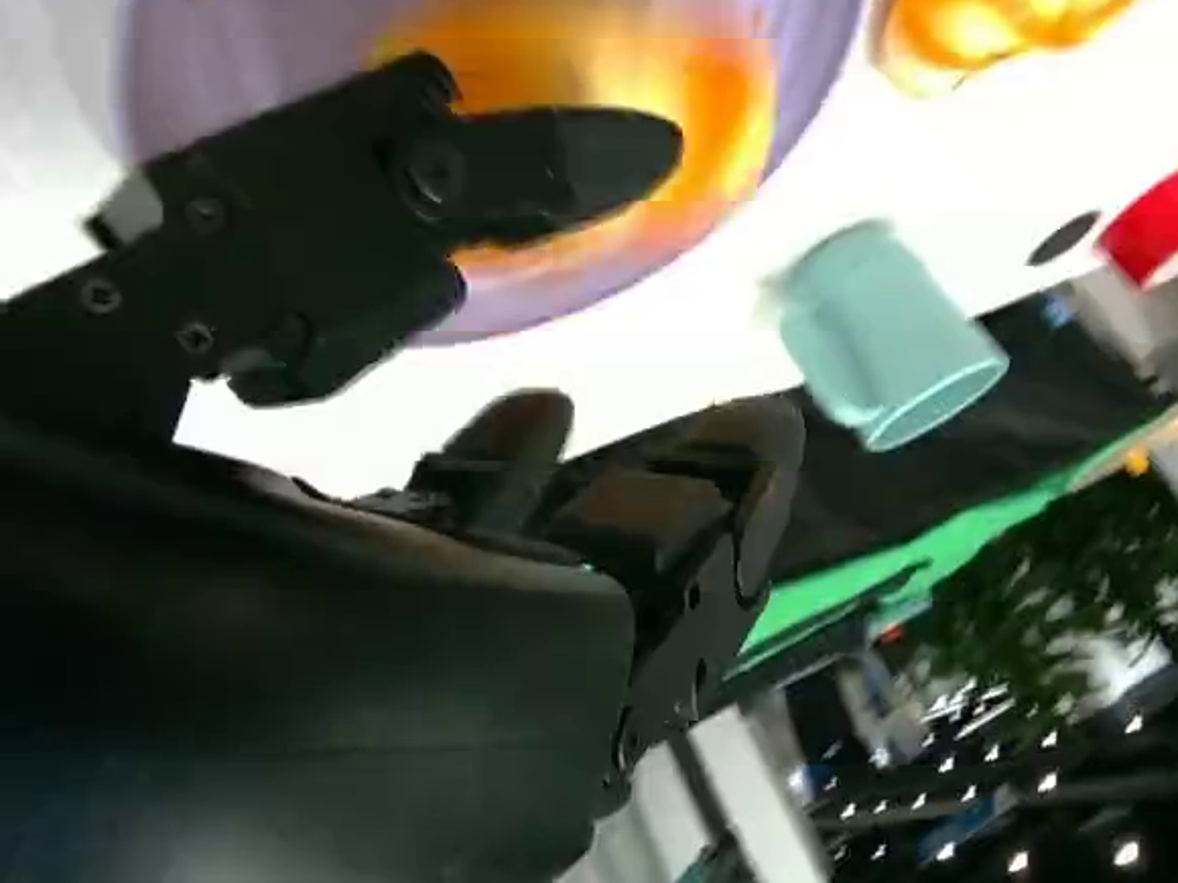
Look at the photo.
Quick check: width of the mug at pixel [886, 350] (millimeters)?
79 millimetres
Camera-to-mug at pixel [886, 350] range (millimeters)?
366 millimetres
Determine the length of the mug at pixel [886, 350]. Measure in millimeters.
112 millimetres
